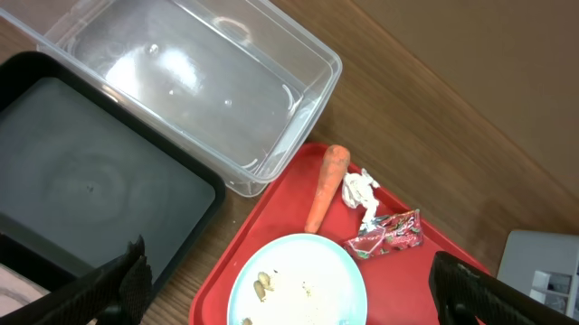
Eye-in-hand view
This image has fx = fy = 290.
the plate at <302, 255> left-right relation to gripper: right
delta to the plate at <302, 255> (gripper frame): right: 16 mm / down: 207 mm / forward: 223 mm
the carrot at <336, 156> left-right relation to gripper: right
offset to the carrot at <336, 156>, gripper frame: right: 62 mm / down: 92 mm / forward: 286 mm
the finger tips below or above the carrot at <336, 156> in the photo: below
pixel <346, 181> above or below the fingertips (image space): above
